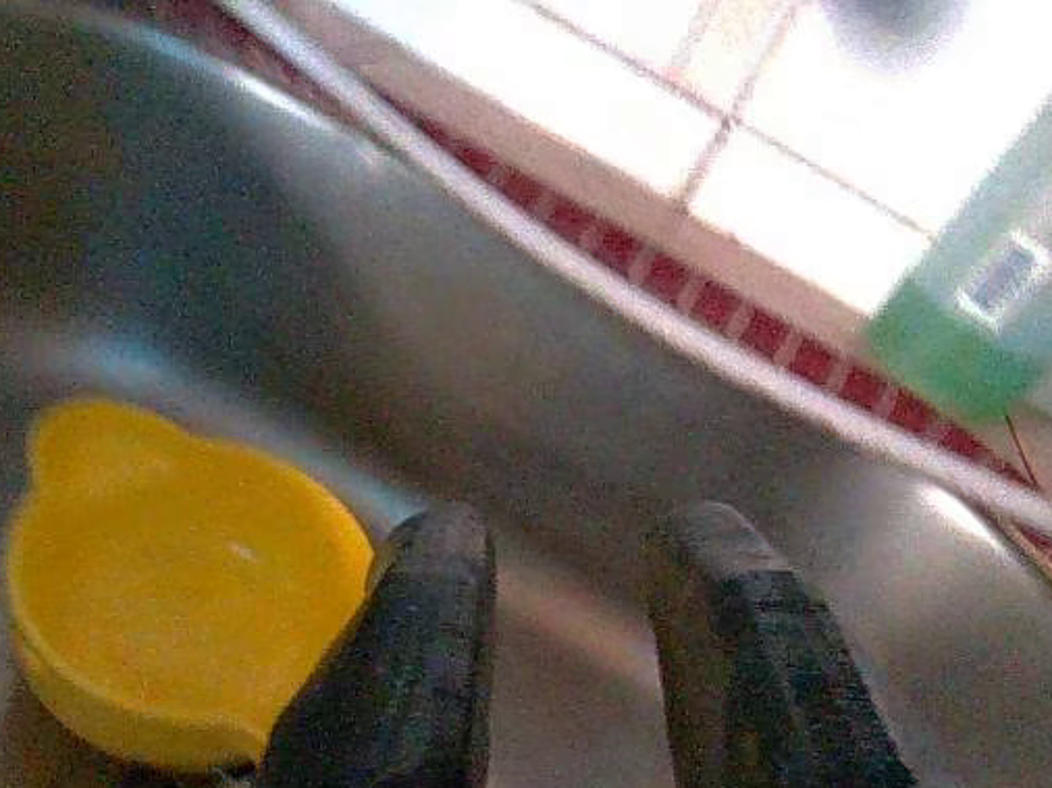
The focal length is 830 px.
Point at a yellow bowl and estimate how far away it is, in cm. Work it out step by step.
Location: (186, 572)
Opposite edges: (112, 751), (223, 442)
Size in the image = sqrt((223 - 112)^2 + (751 - 442)^2) = 328 px
Physical size ≈ 10.2 cm
Distance from the camera = focal length * physical size / size in the image = 830 * 10.2 / 328 = 25.8 cm
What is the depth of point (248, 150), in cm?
27.5
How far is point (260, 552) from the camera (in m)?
0.263
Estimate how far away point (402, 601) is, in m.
0.071
